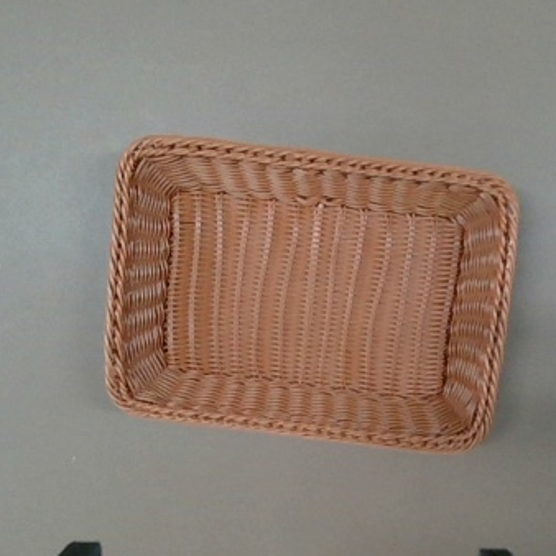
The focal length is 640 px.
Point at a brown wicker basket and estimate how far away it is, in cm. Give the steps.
Pixel: (301, 293)
Opposite edges: (111, 270), (505, 317)
Span in the image = √((505 − 111)² + (317 − 270)²) = 397 px
Real span ≈ 34.1 cm
Distance = focal length × real span ÷ span in the image = 640 × 34.1 ÷ 397 = 55.0 cm
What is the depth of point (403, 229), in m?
0.595
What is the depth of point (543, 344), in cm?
60.8
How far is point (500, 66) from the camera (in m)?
0.578
